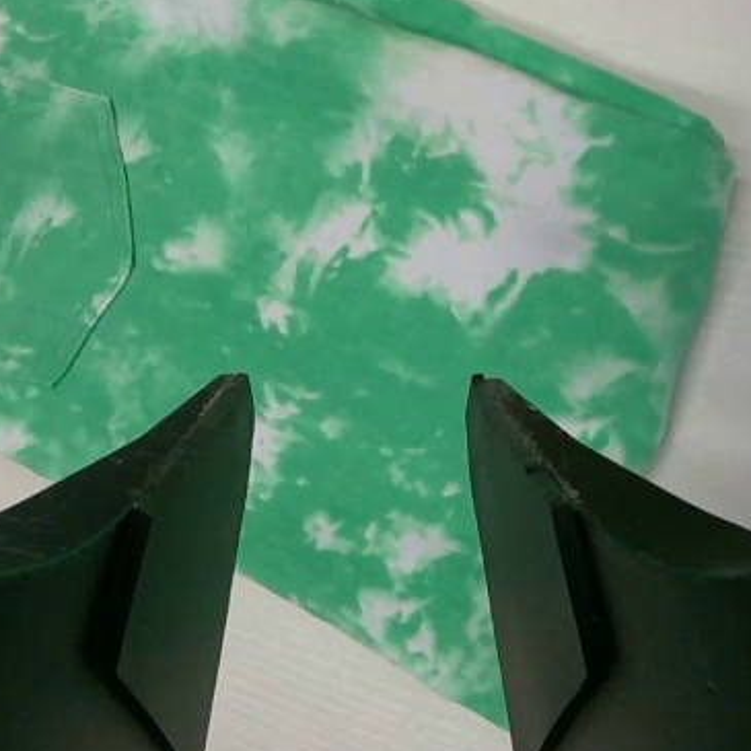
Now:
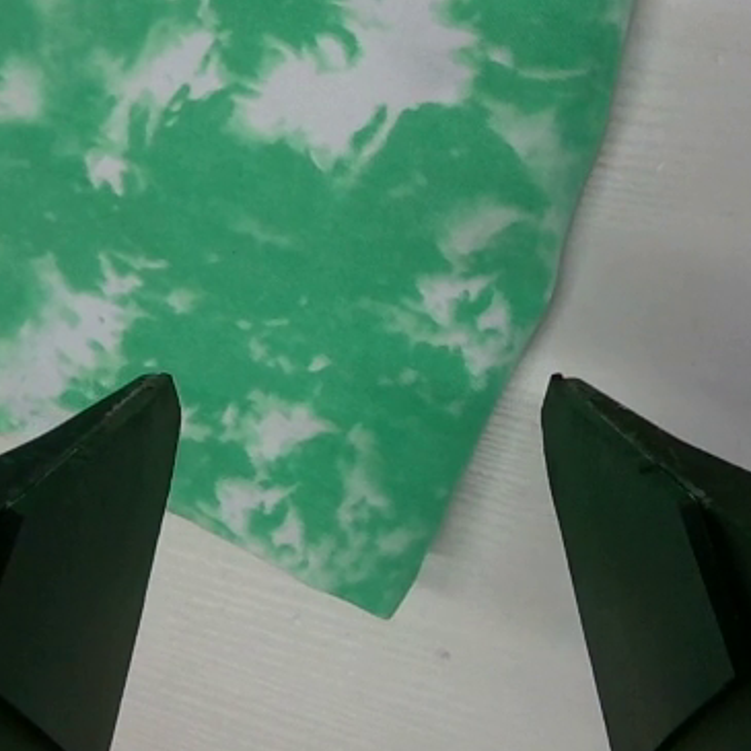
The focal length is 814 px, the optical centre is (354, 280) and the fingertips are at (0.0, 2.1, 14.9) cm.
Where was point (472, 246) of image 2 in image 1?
[591, 391]
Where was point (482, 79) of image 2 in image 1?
[601, 250]
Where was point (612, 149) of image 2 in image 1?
[716, 310]
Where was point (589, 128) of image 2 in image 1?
[695, 293]
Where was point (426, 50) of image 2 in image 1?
[553, 225]
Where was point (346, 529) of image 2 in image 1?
[474, 642]
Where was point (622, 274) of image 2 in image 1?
[728, 421]
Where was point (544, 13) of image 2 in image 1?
[654, 199]
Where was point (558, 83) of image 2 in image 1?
[667, 256]
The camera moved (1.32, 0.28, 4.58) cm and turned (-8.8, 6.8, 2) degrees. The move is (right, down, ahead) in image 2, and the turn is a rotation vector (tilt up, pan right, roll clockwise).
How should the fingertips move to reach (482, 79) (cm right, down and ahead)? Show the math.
Same point in image 1: (601, 250)
Lens distortion: small
Corrected for the turn = (601, 250) rotated by (8.8, -6.8, -2) degrees = (499, 119)
Shift in y = 119 - 79 = 40 px
Pixels from centre = 119 - 280 = -161 px
Depth = (focal length · move down - pixels from centre · move ahead) / shift = (814 · 0.28 - (-161) · 4.58) / 40 = (227.92 - (-737.38)) / 40 = 965.3 / 40 = 24.1 cm
Right of the camera = (x - centre x) · depth / focal length = (482 - 354) · 24.1 / 814 = 3.8 cm
Down from the camera = (y - centre y) · depth / focal length = (79 - 280) · 24.1 / 814 = -6.0 cm
Offset = (right, down, depth) - fingertips = (3.8, -6.0, 24.1) - (0.0, 2.1, 14.9) = (3.8, -8.1, 9.2) cm
Would the fingertips close on that exact spot? no
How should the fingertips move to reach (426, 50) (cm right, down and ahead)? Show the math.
Same point in image 1: (553, 225)
Lens distortion: small
Corrected for the turn = (553, 225) rotated by (8.8, -6.8, -2) degrees = (452, 94)
Shift in y = 94 - 50 = 44 px
Pixels from centre = 94 - 280 = -186 px
Depth = (focal length · move down - pixels from centre · move ahead) / shift = (814 · 0.28 - (-186) · 4.58) / 44 = (227.92 - (-851.88)) / 44 = 1079.8 / 44 = 24.5 cm
Right of the camera = (x - centre x) · depth / focal length = (426 - 354) · 24.5 / 814 = 2.2 cm
Down from the camera = (y - centre y) · depth / focal length = (50 - 280) · 24.5 / 814 = -6.9 cm
Offset = (right, down, depth) - fingertips = (2.2, -6.9, 24.5) - (0.0, 2.1, 14.9) = (2.2, -9.0, 9.6) cm
Would the fingertips close on that exact spot? no
